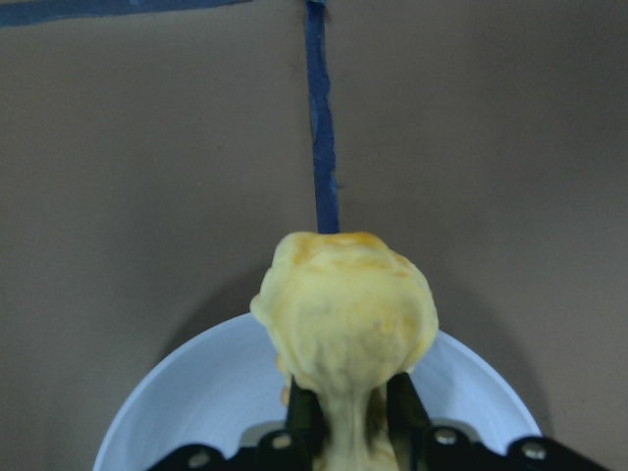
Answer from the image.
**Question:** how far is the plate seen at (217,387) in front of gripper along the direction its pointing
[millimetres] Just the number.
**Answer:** 43

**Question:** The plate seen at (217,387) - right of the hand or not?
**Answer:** No.

